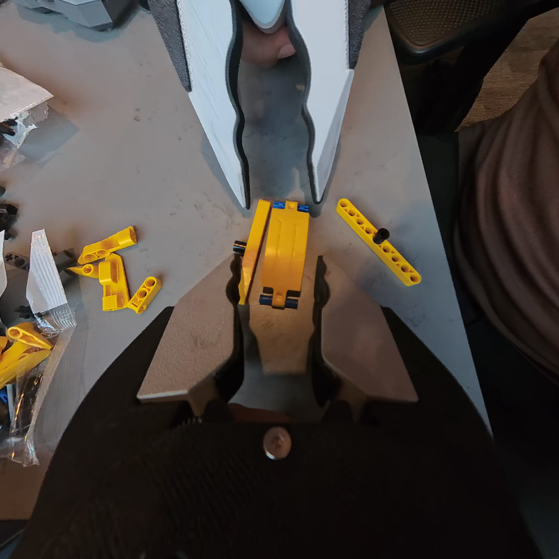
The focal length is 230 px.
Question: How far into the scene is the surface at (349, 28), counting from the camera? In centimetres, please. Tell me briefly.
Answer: About 10.4 cm from the camera.

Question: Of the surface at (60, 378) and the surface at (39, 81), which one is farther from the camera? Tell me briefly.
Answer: The surface at (39, 81) is farther.

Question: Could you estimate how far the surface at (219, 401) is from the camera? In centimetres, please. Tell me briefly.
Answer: 6.0 cm or so.

